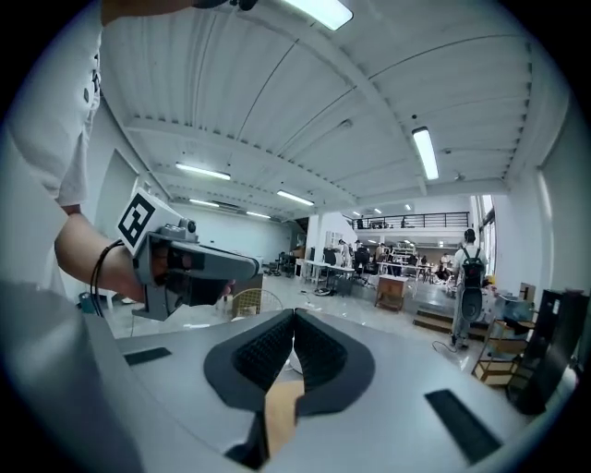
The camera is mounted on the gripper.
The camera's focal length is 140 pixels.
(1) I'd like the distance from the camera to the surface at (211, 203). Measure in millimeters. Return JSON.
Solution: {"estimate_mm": 4659}
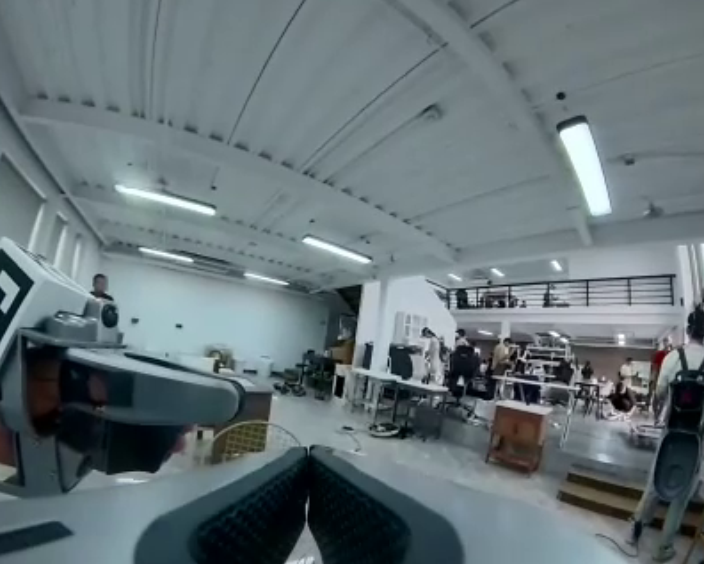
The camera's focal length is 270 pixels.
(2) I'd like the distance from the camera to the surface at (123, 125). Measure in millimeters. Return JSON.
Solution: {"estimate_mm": 1564}
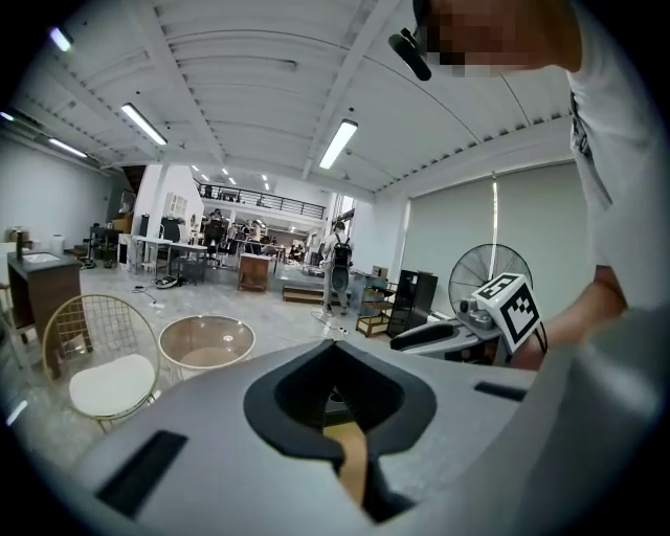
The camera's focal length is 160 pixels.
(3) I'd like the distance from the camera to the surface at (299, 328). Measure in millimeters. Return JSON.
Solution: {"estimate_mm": 2062}
